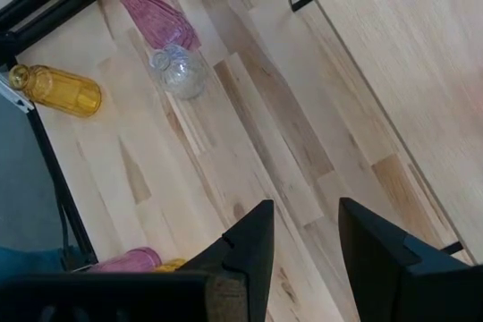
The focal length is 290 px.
Operator: If I tell a helper to swap the ribbed pink vase near (x=163, y=25) with the yellow vase near (x=55, y=88), in which direction would they carry the yellow vase near (x=55, y=88) across the image, left or right?
Robot: right
Operator: If a zoomed-in crop is centered on the ribbed pink vase near (x=163, y=25) and I want it on the yellow vase near (x=55, y=88) instead, which way do I slide the crop, left or right?
Robot: left
